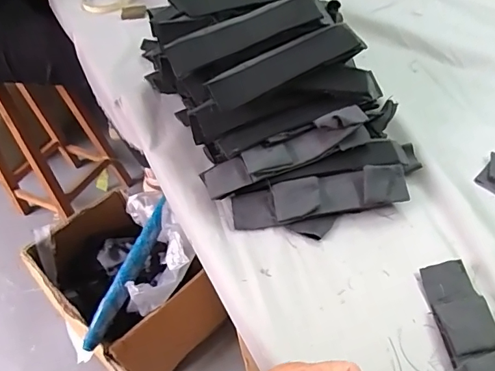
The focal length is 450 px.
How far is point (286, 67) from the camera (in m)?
0.51
